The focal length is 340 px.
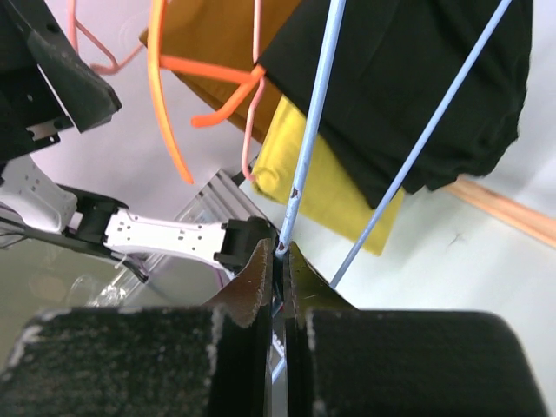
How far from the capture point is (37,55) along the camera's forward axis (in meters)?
0.228

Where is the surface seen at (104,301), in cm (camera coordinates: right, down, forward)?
(-41.3, 21.2, 78.6)

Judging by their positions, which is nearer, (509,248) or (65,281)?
(509,248)

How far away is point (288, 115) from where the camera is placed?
278 millimetres

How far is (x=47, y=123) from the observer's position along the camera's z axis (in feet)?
0.822

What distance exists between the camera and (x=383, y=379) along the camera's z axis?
1.20 inches

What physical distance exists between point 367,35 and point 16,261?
73.1 cm

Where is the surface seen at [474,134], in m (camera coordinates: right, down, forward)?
(0.180, -0.071, 0.313)

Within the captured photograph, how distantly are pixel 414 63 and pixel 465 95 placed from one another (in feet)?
0.230

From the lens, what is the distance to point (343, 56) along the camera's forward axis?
0.792 ft

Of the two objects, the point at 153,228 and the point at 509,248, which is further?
the point at 153,228

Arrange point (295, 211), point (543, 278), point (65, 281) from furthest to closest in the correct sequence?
point (65, 281), point (543, 278), point (295, 211)

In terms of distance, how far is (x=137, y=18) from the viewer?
0.548 m

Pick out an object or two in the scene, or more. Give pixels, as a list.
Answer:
- empty blue wire hanger (315, 130)

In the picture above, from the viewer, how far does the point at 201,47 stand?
39.1 centimetres

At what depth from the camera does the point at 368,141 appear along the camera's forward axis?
0.288m

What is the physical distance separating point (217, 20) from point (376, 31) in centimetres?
22.0

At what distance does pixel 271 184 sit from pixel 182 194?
0.575 m
